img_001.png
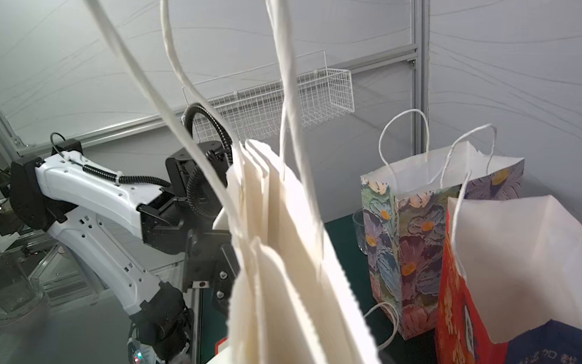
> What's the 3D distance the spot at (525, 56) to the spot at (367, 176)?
Roughly 0.386 m.
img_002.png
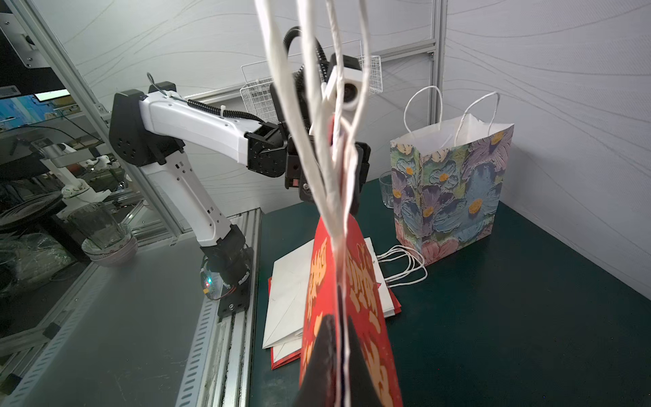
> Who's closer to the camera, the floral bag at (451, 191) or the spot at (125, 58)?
That would be the floral bag at (451, 191).
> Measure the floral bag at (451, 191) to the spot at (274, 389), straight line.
Best guess: 0.476 m.
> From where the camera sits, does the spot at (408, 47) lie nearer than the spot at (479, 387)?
no
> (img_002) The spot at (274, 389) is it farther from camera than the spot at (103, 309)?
no
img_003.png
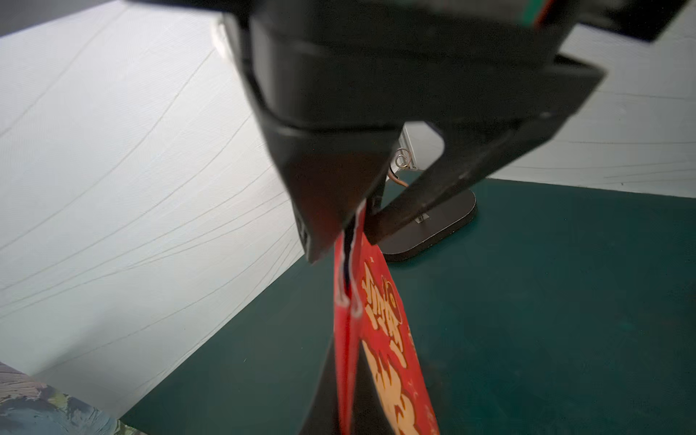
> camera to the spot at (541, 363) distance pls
I'd say 0.248 m.
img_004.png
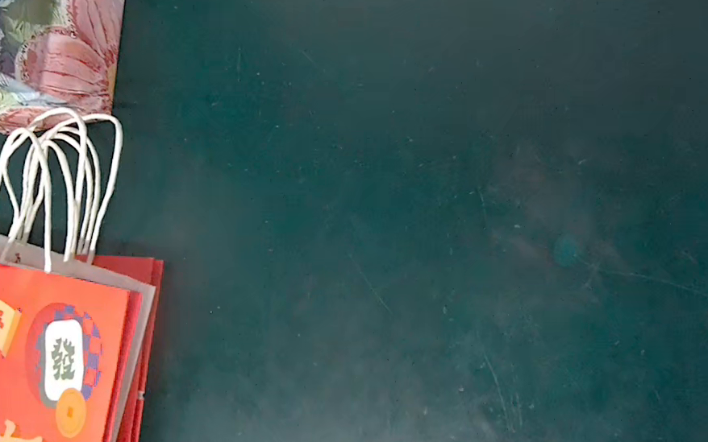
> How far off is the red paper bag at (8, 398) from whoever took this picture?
Approximately 0.340 m.
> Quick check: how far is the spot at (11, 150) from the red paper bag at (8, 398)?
Just about 0.167 m.
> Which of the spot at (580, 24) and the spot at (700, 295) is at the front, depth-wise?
The nearer one is the spot at (700, 295).
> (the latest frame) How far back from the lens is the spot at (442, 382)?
The camera is 0.284 m from the spot at (442, 382).
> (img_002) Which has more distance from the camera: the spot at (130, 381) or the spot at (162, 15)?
the spot at (162, 15)
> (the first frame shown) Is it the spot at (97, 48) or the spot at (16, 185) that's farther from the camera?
It would be the spot at (97, 48).
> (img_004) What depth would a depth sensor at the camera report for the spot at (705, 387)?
About 0.246 m from the camera.
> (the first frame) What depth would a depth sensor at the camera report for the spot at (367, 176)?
It's roughly 0.515 m from the lens.
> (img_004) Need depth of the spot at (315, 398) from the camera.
Roughly 0.307 m.
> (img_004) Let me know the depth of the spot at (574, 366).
Somewhere near 0.265 m.
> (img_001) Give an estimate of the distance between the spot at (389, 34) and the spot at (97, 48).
Around 0.704 m, point to point.
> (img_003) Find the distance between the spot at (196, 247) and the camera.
Its depth is about 0.487 m.
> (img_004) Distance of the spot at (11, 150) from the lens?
It's roughly 0.391 m from the lens.
